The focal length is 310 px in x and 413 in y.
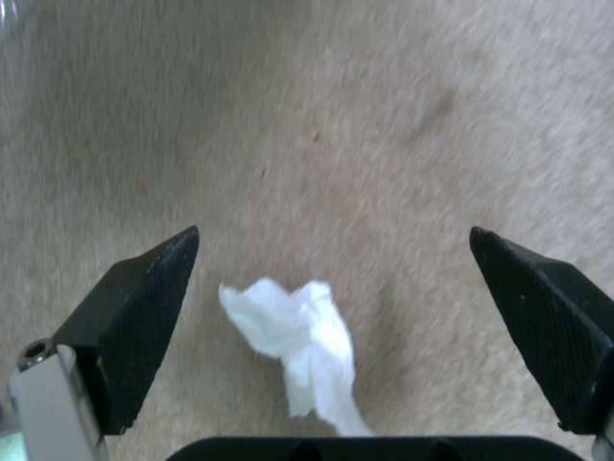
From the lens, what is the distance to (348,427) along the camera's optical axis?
0.571 feet

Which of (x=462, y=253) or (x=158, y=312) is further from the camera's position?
(x=462, y=253)

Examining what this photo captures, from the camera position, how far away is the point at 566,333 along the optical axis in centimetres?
7.8

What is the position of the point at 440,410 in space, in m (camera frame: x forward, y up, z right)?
(0.181, -0.080, 0.078)

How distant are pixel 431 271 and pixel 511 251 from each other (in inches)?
3.43

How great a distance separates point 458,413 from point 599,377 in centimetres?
12.5

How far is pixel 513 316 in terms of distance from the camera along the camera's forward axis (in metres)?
0.097

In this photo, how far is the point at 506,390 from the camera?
18.4cm

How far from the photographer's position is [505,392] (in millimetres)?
184

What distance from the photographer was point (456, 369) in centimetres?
18.2

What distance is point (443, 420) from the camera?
0.180 meters

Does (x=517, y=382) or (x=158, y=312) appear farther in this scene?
(x=517, y=382)

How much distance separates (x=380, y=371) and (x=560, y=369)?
0.107 m

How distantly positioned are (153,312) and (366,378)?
129mm

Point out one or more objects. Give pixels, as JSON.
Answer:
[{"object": "tissue wad", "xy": [300, 342]}]

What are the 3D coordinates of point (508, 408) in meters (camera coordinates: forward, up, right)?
(0.184, -0.081, 0.120)

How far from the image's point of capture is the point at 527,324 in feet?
0.298
